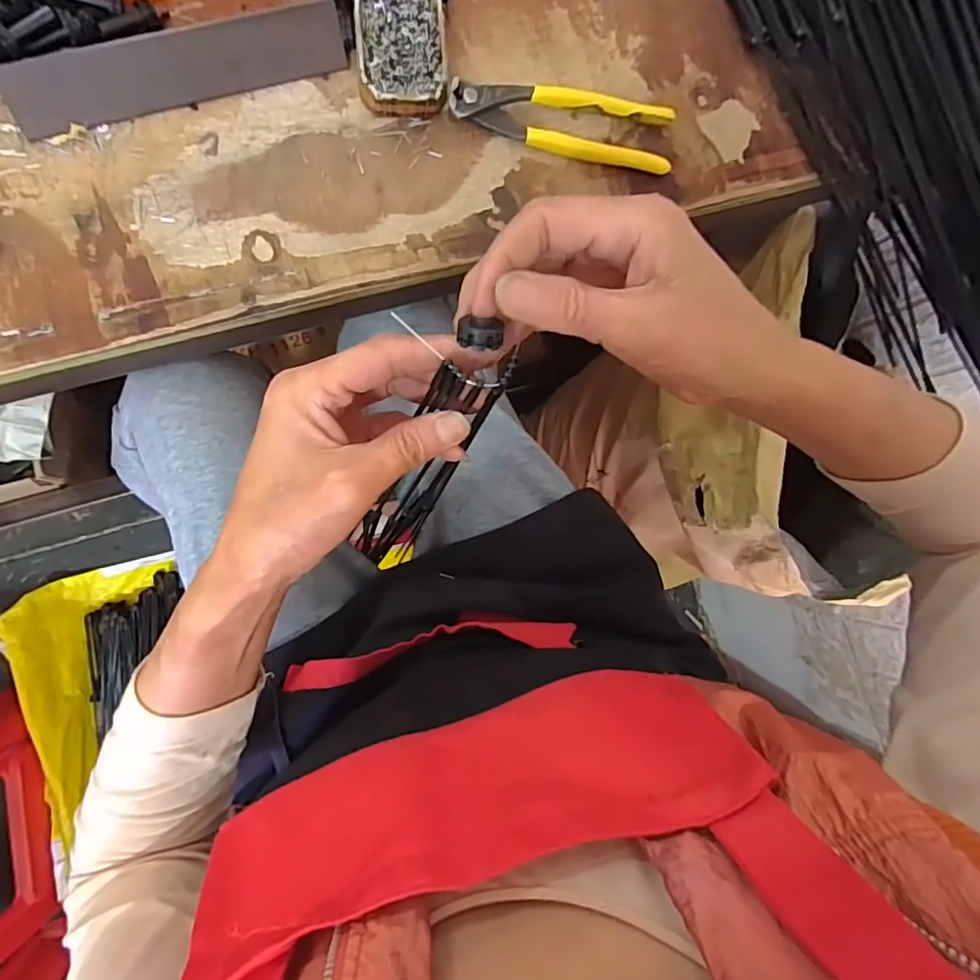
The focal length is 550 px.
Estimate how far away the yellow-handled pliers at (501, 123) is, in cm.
40.7
